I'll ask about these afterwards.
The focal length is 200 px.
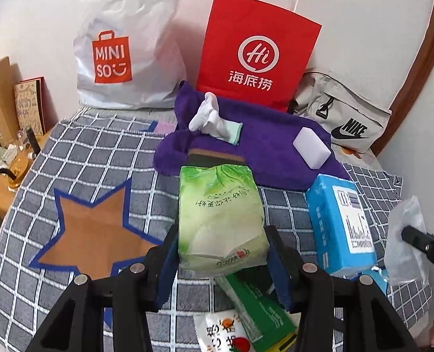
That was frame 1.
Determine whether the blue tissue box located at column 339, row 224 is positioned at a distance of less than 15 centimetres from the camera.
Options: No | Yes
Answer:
No
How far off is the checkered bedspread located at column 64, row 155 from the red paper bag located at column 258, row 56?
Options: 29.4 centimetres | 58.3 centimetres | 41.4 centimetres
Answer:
41.4 centimetres
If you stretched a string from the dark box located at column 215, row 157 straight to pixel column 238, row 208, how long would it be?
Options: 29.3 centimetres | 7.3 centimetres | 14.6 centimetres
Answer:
14.6 centimetres
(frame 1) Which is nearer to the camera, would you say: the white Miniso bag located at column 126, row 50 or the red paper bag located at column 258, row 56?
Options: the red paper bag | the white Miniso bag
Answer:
the white Miniso bag
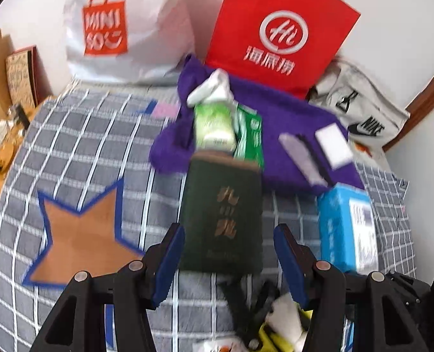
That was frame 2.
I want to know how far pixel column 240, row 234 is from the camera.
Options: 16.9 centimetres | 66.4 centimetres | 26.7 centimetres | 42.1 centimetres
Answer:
16.9 centimetres
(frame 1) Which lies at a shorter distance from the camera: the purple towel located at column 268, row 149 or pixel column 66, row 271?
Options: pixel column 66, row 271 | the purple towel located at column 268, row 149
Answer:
pixel column 66, row 271
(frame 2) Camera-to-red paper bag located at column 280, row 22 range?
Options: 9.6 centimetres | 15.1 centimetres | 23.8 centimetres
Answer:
23.8 centimetres
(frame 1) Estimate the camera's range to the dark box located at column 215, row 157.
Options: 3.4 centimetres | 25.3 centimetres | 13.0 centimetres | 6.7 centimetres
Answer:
25.3 centimetres
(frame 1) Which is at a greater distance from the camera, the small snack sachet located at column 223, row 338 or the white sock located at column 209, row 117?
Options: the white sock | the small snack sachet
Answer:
the white sock
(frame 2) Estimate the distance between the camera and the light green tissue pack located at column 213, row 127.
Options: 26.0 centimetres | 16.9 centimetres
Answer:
26.0 centimetres
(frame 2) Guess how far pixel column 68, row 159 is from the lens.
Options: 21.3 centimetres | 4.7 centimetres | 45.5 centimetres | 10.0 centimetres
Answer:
21.3 centimetres
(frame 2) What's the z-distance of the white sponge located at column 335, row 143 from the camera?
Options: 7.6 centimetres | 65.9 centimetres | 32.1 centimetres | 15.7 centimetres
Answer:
32.1 centimetres
